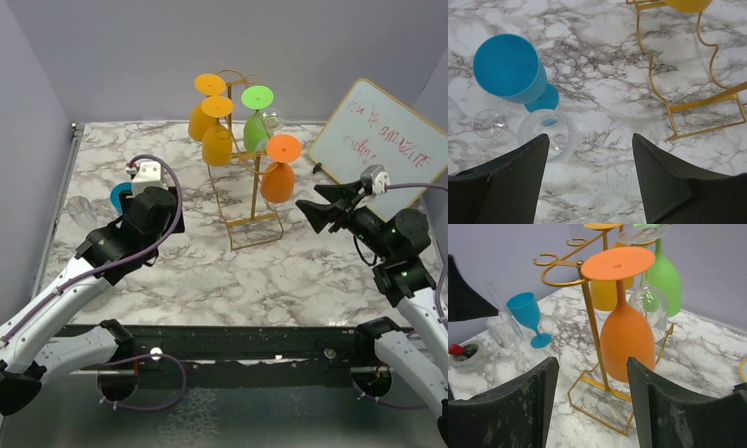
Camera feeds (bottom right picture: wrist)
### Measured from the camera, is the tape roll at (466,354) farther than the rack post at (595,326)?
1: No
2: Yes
2

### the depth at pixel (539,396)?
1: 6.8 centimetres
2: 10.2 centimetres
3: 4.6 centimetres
2

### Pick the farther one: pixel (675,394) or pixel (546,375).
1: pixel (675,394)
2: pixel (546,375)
2

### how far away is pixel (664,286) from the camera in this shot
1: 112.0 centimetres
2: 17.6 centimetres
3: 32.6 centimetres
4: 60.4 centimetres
3

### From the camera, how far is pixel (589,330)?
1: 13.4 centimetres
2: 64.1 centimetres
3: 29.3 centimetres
2

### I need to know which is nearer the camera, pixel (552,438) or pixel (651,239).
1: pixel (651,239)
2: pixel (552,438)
1

